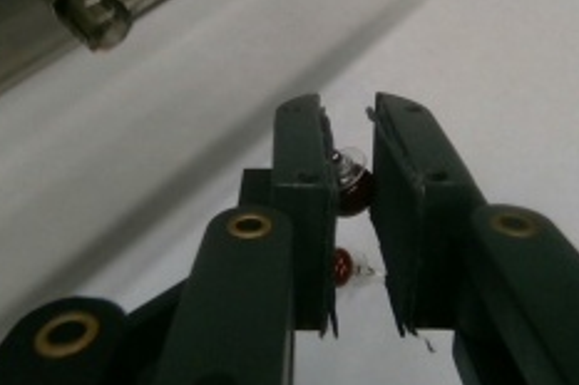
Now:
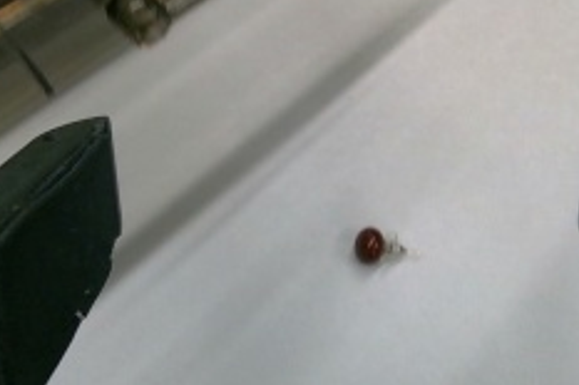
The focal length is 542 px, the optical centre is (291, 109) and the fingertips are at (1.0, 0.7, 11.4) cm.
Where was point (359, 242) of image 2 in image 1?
[325, 264]
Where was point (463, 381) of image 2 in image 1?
out of view
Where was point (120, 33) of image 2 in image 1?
[69, 32]
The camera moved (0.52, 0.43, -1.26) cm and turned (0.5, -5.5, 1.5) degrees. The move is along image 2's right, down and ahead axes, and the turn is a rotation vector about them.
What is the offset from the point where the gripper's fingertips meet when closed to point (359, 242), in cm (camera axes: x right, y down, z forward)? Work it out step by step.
In image 1: (325, 264)
Lens distortion: small
Without the rotation = (325, 264) rotated by (-0.5, 5.5, -1.5) degrees = (382, 269)
Parallax in y = 269 − 242 = 27 px
Pixels from centre = 269 − 109 = 160 px
Depth = (focal length × move down − pixels from centre × move ahead) ÷ parallax = (542 × 0.43 − 160 × (-1.26)) ÷ 27 = (233.06 − (-201.6)) ÷ 27 = 434.66 ÷ 27 = 16.1 cm
Right of the camera = (x − centre x) × depth ÷ focal length = (359 − 291) × 16.1 ÷ 542 = 2.0 cm
Down from the camera = (y − centre y) × depth ÷ focal length = (242 − 109) × 16.1 ÷ 542 = 4.0 cm
Offset = (right, down, depth) − fingertips = (2.0, 4.0, 16.1) − (1.0, 0.7, 11.4) = (1.0, 3.3, 4.7) cm
Would the fingertips close on that exact spot? no
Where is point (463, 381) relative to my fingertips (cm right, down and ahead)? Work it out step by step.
In image 1: out of view, so can't triangulate
Depth ≈ 15.5 cm
Right of the camera = (x − centre x) × depth ÷ focal length = (463 − 291) × 15.5 ÷ 542 = 4.9 cm
Down from the camera = (y − centre y) × depth ÷ focal length = (381 − 109) × 15.5 ÷ 542 = 7.8 cm
Offset = (right, down, depth) − fingertips = (4.9, 7.8, 15.5) − (1.0, 0.7, 11.4) = (3.9, 7.1, 4.1) cm
Would the fingertips close on that exact spot? no
